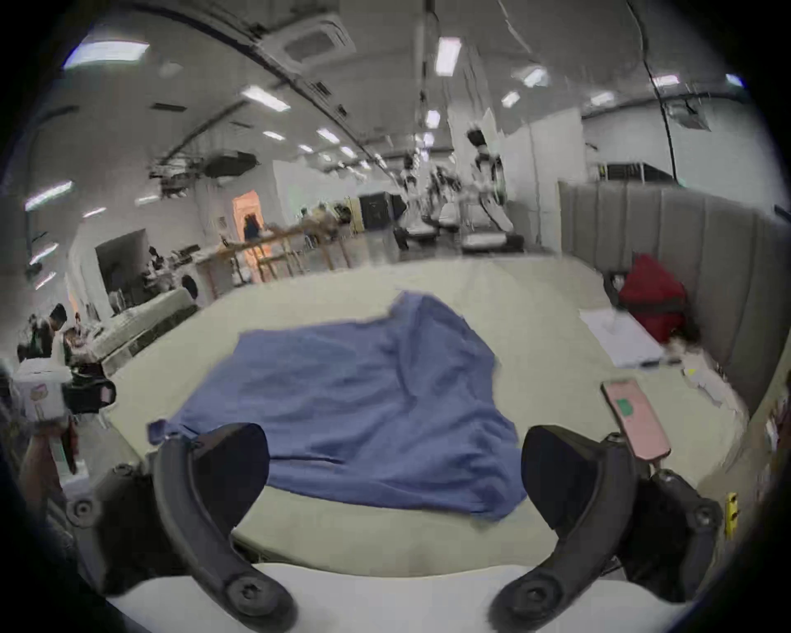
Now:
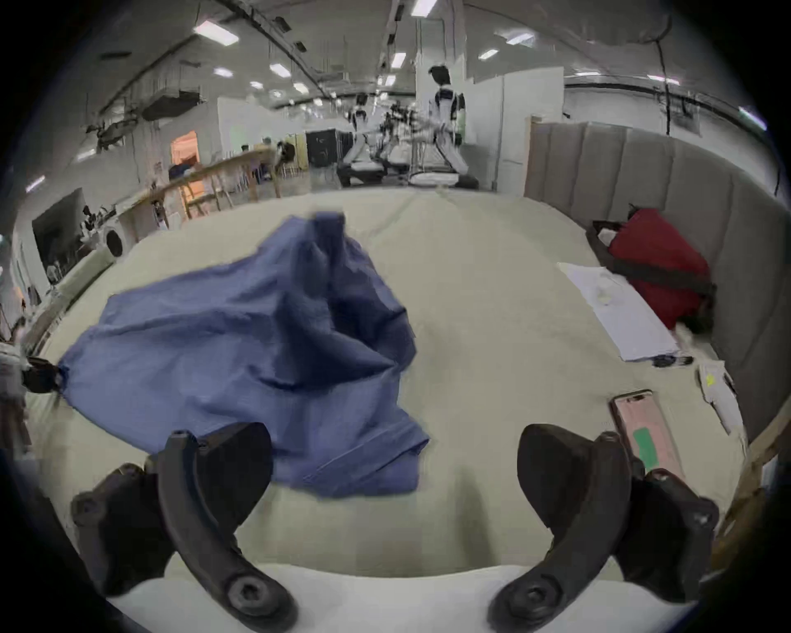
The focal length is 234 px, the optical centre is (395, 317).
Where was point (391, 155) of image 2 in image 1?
[441, 216]
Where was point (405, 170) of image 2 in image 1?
[455, 230]
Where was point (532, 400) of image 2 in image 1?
[555, 381]
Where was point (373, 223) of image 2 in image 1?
[454, 293]
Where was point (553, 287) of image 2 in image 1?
[573, 327]
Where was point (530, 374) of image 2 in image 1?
[554, 370]
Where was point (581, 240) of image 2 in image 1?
[600, 288]
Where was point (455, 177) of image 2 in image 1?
[503, 236]
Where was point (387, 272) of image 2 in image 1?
[474, 326]
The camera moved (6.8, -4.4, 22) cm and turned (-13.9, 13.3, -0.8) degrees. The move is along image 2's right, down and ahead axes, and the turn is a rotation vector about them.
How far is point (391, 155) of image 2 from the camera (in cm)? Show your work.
In image 1: (441, 216)
Lens distortion: too large to triangulate
Depth by eye ≈ 383.6 cm
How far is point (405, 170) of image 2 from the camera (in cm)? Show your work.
In image 1: (455, 230)
Lens distortion: too large to triangulate
Depth by eye ≈ 392.8 cm
